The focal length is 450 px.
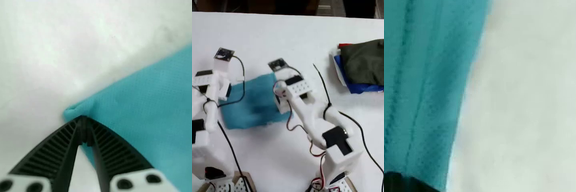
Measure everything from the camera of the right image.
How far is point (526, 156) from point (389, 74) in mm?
45

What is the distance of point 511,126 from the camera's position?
12.6cm

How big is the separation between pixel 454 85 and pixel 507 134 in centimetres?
2.1

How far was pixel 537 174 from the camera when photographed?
131 mm

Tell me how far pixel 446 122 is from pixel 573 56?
0.04 m

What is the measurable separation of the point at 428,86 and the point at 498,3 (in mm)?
28

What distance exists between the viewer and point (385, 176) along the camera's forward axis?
0.412 feet

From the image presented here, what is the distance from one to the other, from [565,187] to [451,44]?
0.05 meters

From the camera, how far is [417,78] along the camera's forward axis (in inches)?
4.75

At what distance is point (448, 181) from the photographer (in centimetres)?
13.0

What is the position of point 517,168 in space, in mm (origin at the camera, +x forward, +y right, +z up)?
(130, 11, -21)

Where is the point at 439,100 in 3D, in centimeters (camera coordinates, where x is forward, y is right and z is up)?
(12.2, -1.1, -0.1)

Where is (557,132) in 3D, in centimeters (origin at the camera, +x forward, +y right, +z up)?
(12.8, 2.2, -1.0)

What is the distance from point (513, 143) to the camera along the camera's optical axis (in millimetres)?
128

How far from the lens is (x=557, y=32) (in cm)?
12.0

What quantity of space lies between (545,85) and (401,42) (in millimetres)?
40

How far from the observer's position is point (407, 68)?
4.71 inches

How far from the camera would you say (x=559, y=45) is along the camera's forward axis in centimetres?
12.1
